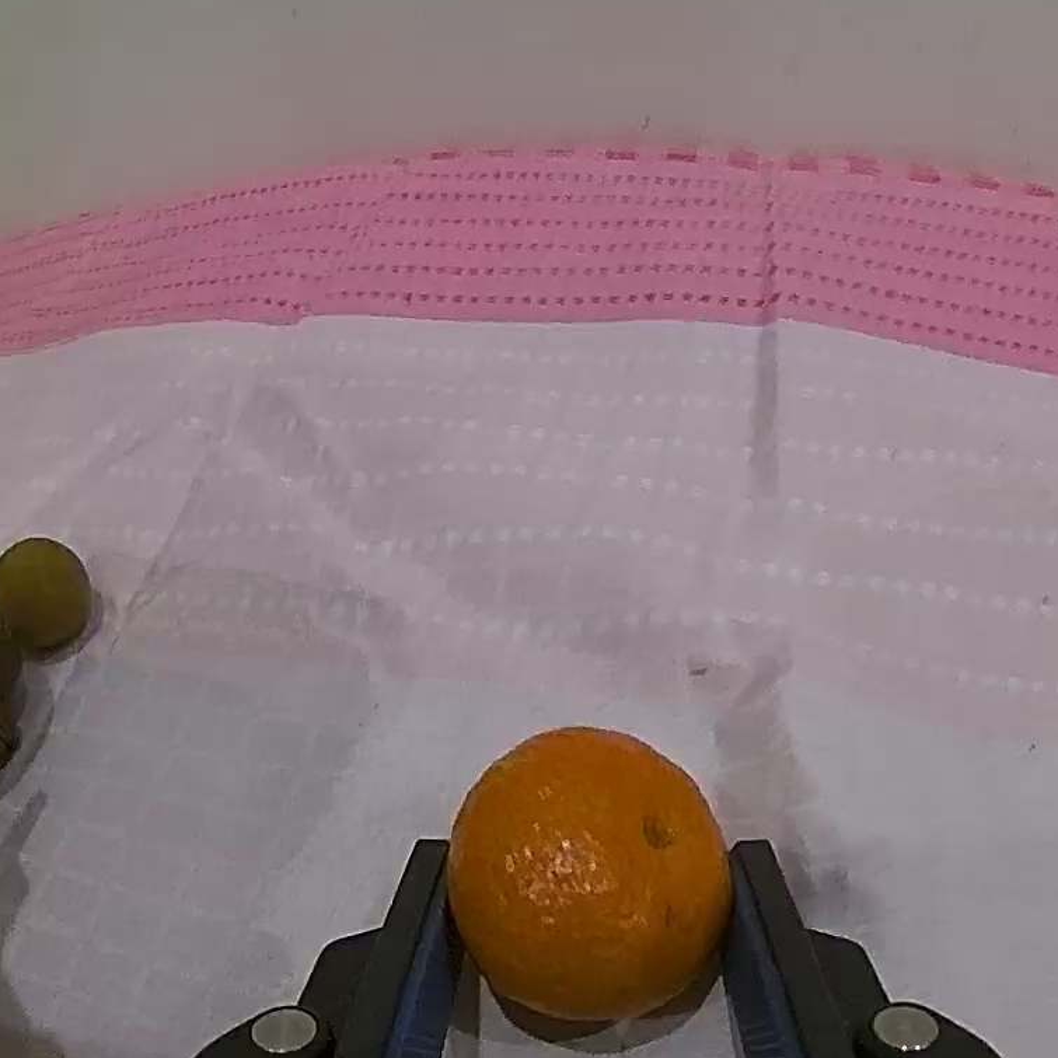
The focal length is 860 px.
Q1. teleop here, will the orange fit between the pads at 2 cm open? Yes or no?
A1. no

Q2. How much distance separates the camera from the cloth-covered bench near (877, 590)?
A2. approx. 16.3 cm

